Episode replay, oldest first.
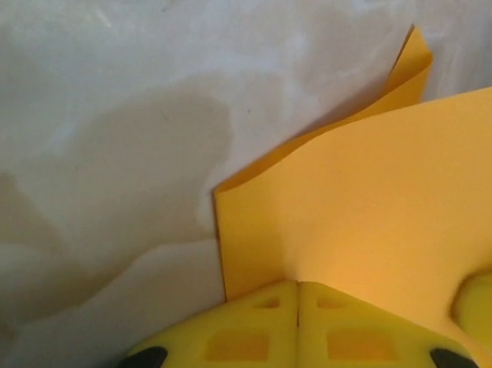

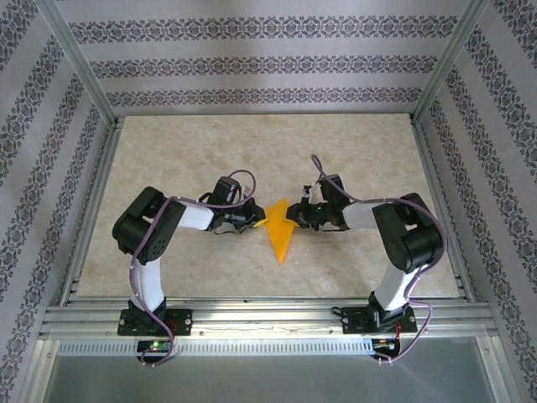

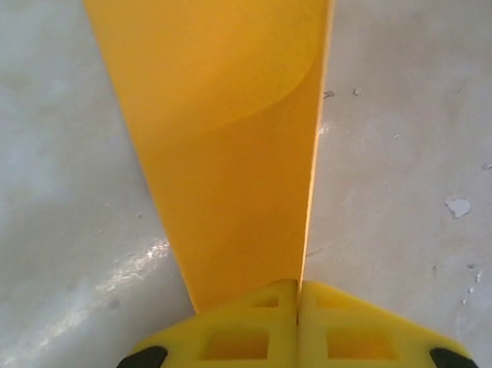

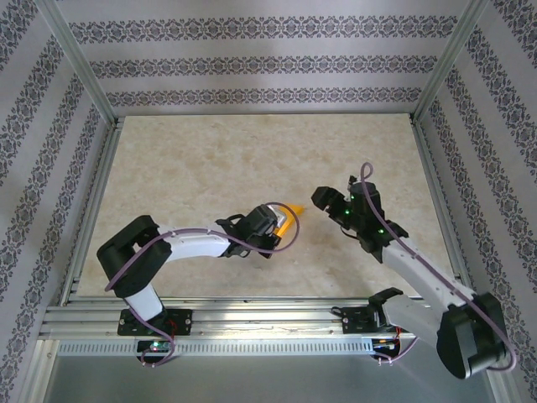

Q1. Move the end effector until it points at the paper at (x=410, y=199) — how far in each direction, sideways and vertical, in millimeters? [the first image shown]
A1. 26 to the right, 17 up

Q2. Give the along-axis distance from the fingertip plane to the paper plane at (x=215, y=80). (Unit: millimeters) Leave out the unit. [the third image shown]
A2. 41

